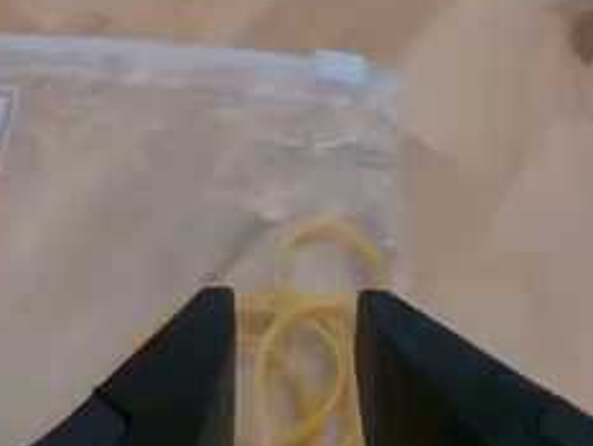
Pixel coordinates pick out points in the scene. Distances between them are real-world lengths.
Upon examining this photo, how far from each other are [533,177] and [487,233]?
2.3 cm

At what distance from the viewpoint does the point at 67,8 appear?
0.768ft

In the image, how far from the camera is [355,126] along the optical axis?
0.225 m

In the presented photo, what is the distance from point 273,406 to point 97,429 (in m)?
0.118

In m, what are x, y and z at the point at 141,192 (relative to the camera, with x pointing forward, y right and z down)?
(0.205, -0.039, -0.008)

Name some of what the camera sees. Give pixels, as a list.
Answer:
- clear zip bag [11, 233]

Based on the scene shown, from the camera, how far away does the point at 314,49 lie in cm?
23.7

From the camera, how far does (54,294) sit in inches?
7.40

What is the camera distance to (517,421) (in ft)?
0.237

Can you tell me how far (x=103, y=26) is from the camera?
23.2cm

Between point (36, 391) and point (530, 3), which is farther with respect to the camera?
point (530, 3)

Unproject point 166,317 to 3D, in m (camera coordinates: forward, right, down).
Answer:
(0.189, -0.030, 0.022)

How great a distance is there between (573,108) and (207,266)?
0.381 ft

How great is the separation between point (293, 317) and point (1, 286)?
0.225 ft

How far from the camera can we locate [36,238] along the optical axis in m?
0.195

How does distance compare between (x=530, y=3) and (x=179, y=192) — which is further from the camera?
(x=530, y=3)

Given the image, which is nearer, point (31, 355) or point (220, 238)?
point (31, 355)

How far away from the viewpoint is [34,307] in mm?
186
